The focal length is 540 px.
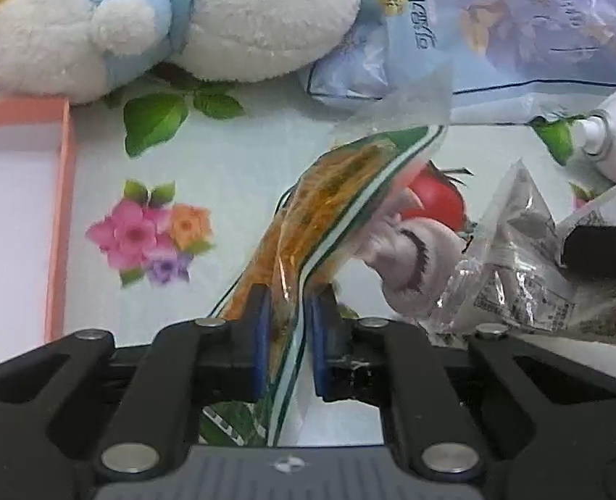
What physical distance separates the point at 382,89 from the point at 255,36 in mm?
79

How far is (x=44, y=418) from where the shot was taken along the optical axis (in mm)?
67

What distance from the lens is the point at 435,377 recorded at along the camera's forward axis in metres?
0.09

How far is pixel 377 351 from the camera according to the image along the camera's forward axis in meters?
0.10

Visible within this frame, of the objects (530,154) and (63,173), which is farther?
(530,154)

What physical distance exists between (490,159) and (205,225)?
0.17 metres

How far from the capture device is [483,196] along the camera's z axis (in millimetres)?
289

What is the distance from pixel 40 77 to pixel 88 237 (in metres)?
0.08

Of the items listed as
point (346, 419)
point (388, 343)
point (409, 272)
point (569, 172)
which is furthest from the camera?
point (569, 172)

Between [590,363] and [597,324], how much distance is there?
72 millimetres

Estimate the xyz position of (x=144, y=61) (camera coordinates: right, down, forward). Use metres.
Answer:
(-0.083, -0.094, 0.254)

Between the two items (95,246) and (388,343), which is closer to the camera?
(388,343)

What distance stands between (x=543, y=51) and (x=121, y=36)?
26.7 cm

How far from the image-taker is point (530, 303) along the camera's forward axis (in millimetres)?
195

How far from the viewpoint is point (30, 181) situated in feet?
0.79

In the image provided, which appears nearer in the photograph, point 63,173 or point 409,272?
point 63,173

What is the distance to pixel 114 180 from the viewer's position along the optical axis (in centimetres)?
25.2

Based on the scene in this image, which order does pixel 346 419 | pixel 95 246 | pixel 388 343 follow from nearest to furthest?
pixel 388 343 → pixel 346 419 → pixel 95 246

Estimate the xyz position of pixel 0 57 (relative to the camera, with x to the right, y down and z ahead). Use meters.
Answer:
(-0.145, -0.086, 0.213)

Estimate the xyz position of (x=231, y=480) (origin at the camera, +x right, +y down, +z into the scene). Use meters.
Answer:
(-0.009, 0.028, 0.061)

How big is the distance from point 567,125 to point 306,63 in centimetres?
19.2

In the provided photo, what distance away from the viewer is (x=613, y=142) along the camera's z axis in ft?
0.95

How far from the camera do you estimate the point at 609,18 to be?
0.29 metres
